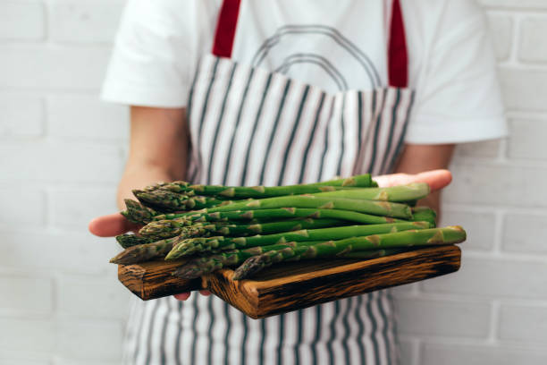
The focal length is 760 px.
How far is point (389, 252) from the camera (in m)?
0.542
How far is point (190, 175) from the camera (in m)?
0.766
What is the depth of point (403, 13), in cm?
73.9
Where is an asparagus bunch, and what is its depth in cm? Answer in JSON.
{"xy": [274, 223], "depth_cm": 53.1}
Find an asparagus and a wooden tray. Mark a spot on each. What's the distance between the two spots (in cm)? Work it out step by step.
Asparagus: pixel (287, 236), depth ≈ 52.0 cm
Wooden tray: pixel (295, 280), depth ≈ 48.9 cm
Difference in the image plane ≈ 2.6 cm
Depth difference = 52.0 − 48.9 = 3.1 cm
Distance = √(difference in the image plane² + depth difference²) = √(2.6² + 3.1²) = 4.0 cm
